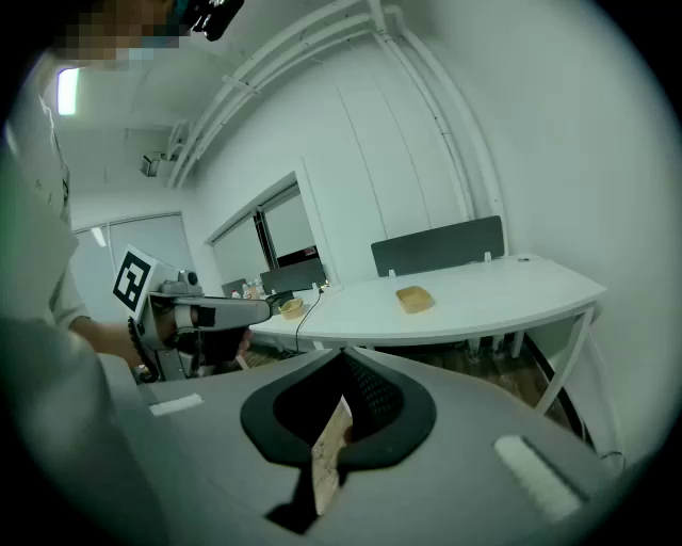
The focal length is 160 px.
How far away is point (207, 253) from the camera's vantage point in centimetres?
226.6

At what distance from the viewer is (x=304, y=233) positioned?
1570 millimetres

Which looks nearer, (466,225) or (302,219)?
(466,225)

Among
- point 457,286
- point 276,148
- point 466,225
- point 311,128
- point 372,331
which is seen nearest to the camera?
point 372,331

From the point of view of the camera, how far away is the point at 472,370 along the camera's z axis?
844mm

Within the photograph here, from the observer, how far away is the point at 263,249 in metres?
1.804

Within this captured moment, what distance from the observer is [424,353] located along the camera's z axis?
1106mm

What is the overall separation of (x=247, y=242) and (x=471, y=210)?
2.298 meters

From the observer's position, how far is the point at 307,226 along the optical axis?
1536 millimetres

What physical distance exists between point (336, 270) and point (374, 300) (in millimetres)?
586

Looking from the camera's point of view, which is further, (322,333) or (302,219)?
(302,219)

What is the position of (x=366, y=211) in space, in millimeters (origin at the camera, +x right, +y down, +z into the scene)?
(170, -415, 1098)

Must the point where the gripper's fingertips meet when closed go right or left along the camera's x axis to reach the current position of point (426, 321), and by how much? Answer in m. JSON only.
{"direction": "right", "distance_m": 0.294}

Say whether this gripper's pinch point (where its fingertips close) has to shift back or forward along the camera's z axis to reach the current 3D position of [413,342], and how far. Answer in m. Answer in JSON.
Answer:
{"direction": "forward", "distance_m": 0.370}

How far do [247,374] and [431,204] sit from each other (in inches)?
45.41

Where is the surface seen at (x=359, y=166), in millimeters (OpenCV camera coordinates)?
(125, -736, 1029)

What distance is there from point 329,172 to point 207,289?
103.86 inches

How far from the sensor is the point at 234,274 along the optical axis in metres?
2.212

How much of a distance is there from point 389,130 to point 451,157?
463 mm

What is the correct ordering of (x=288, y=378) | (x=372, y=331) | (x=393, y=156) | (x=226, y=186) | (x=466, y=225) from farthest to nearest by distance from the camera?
1. (x=226, y=186)
2. (x=393, y=156)
3. (x=466, y=225)
4. (x=372, y=331)
5. (x=288, y=378)

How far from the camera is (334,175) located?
1.118m

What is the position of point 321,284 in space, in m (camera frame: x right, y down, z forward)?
(-0.169, 0.114, 1.286)

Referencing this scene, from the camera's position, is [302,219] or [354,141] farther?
[302,219]

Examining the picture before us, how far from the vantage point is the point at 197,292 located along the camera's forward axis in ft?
0.578

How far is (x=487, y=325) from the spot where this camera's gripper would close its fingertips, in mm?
518

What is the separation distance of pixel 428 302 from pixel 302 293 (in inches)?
39.58

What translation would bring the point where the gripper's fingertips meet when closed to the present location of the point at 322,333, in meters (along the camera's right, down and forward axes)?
(-0.075, 0.209, 0.530)
